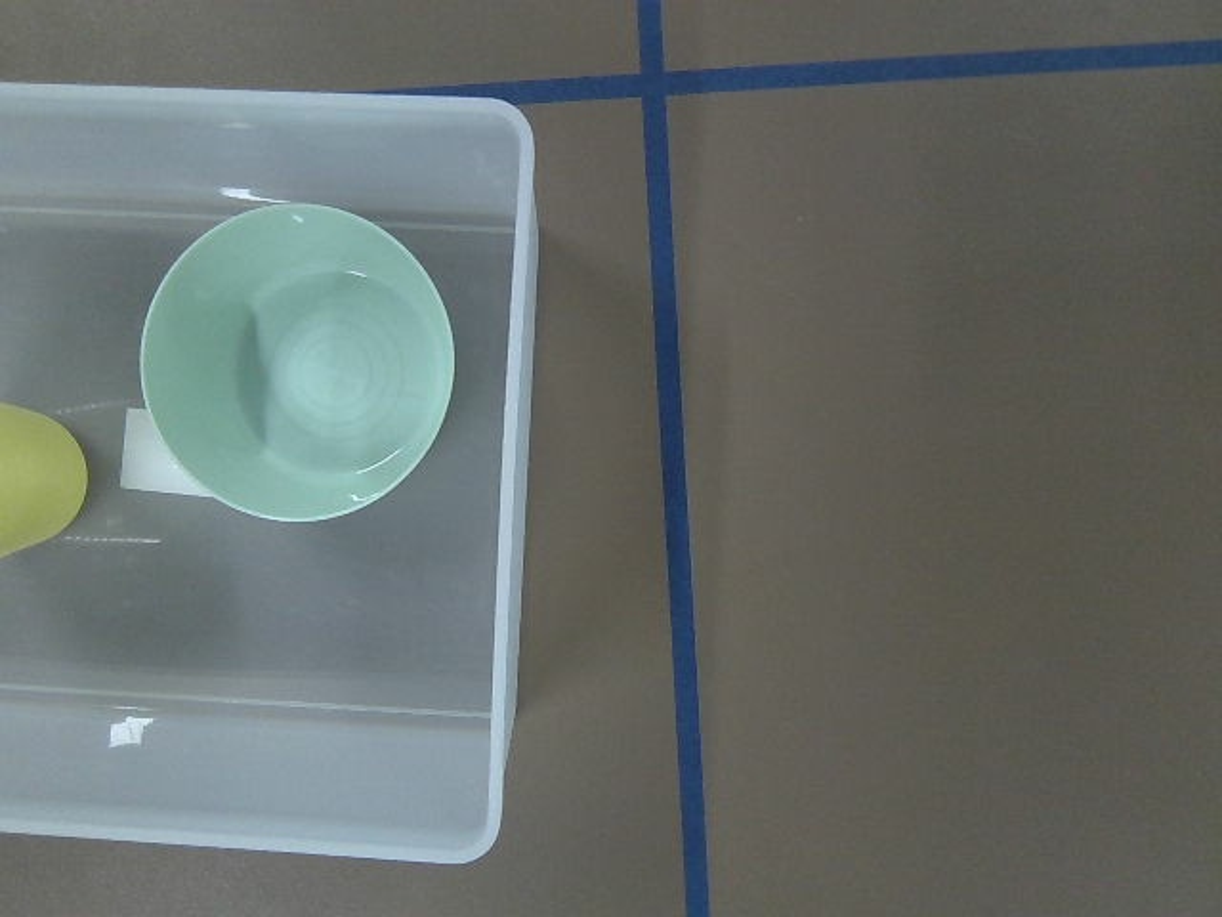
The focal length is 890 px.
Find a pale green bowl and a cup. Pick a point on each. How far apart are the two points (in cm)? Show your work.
Pale green bowl: pixel (298, 344), depth ≈ 37.6 cm
Cup: pixel (44, 476), depth ≈ 35.1 cm
Offset in the image plane ≈ 10.8 cm
Depth offset = 37.6 - 35.1 = 2.5 cm
Distance = sqrt(offset in the image plane^2 + depth offset^2) = sqrt(10.8^2 + 2.5^2) = 11.1 cm
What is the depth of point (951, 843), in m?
0.372
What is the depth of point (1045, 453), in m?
0.370
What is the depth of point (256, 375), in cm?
37.7
